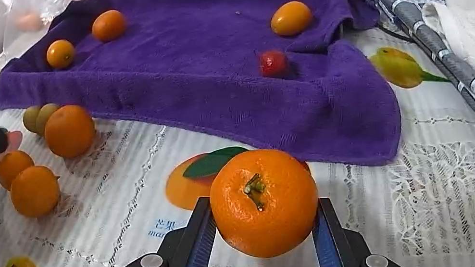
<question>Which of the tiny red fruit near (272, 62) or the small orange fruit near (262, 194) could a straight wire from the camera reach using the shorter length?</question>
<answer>The small orange fruit.</answer>
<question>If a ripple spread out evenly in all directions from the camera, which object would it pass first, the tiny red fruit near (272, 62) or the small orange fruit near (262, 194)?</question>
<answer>The small orange fruit.</answer>
